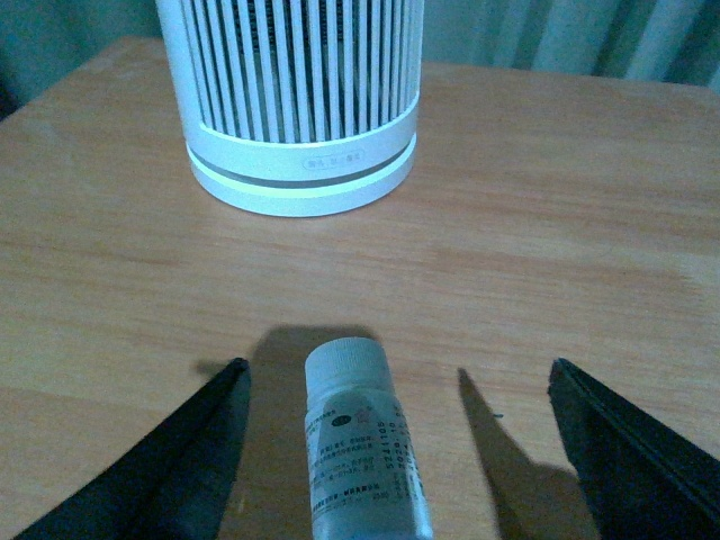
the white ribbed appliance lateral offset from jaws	3.5 centimeters to the left
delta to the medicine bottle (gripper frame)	0.8 centimeters to the left, 2.8 centimeters down, 0.2 centimeters forward
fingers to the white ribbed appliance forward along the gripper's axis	12.6 centimeters
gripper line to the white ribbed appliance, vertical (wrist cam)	3.8 centimeters up
